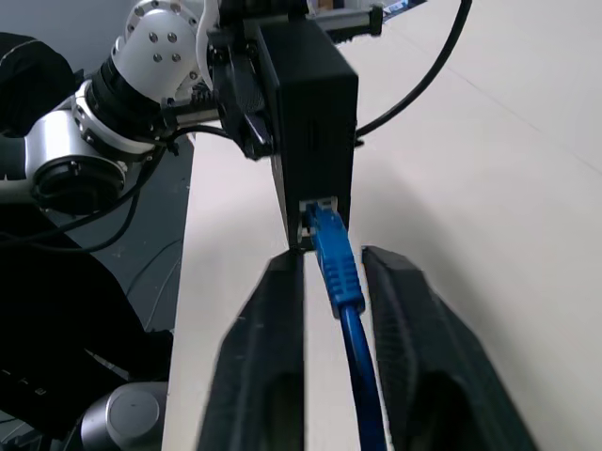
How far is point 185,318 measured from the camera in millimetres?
350

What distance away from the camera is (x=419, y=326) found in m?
0.065

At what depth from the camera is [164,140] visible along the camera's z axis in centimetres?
27.2

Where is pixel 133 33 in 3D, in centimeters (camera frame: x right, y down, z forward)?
(-9.5, -11.2, 21.4)

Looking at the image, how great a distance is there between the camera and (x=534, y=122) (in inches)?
13.56

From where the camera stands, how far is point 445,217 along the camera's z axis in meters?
0.309

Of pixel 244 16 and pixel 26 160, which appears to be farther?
pixel 26 160

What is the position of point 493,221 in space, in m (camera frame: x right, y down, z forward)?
(0.155, -0.003, 0.291)

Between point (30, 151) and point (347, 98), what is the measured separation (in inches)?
10.81

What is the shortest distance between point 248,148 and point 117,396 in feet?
1.284

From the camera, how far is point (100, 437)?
1.223 feet

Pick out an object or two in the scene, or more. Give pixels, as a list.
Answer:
- blue Ethernet cable (342, 283)

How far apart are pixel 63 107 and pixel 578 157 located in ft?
1.327

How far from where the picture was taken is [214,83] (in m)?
0.138

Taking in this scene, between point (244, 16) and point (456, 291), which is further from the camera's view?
point (456, 291)

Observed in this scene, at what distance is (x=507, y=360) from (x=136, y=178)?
12.20 inches

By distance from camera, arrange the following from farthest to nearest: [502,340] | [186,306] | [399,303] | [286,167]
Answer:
[186,306], [502,340], [286,167], [399,303]

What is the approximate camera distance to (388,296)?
0.072 metres
